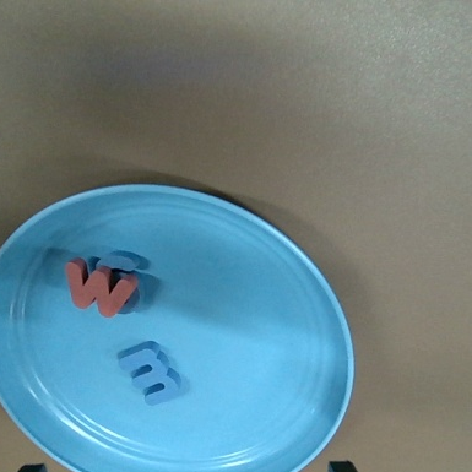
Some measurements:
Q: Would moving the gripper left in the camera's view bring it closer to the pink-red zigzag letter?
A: yes
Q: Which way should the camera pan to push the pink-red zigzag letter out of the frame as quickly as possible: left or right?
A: right
